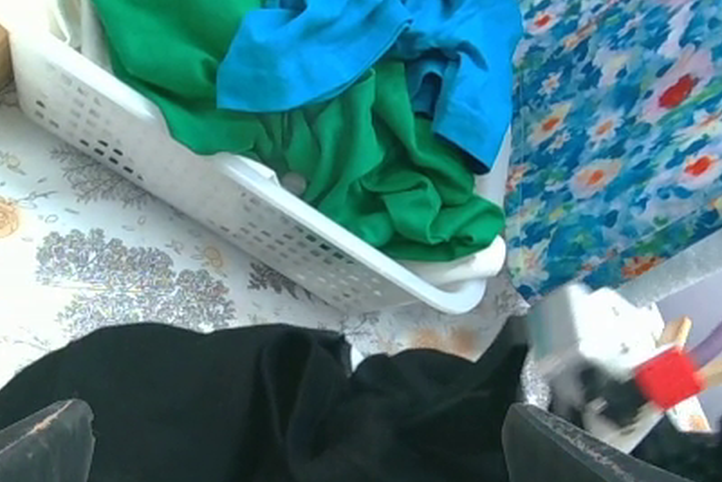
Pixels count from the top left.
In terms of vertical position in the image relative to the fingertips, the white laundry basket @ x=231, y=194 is further up.
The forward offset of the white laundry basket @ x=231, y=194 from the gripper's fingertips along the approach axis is 258 millimetres.
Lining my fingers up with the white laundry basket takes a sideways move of 43 millimetres to the left.
